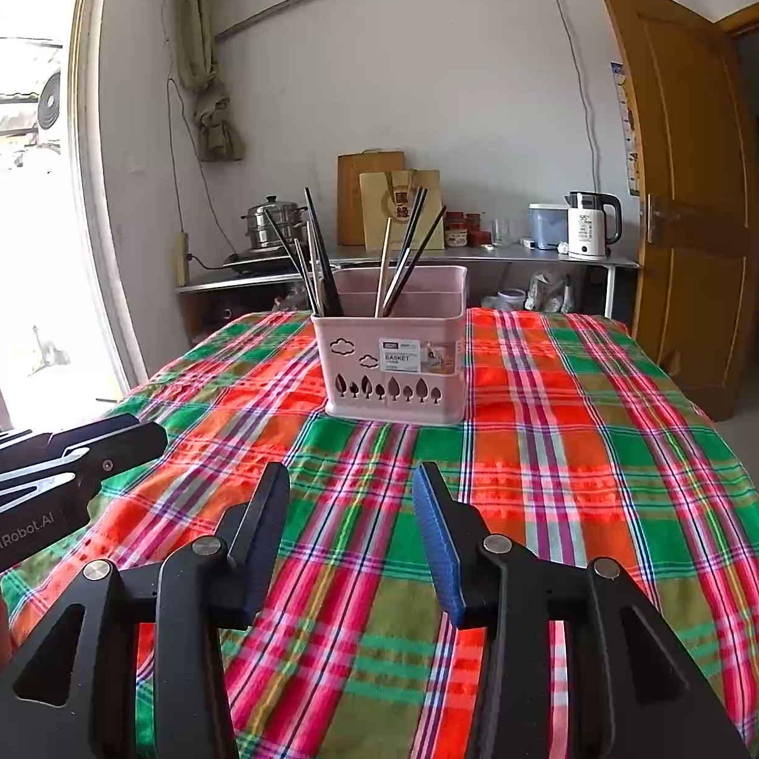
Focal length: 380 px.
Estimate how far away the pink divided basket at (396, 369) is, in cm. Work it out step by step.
Actual span ≈ 14.4 cm
Opposite edges: (317, 344), (464, 345)
Span in the image = √((464 - 317)² + (345 - 344)²) = 147 px
Distance = focal length × actual span / span in the image = 380 × 14.4 / 147 = 37.2 cm
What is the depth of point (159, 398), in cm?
48.4
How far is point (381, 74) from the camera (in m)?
1.319
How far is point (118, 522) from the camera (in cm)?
27.0
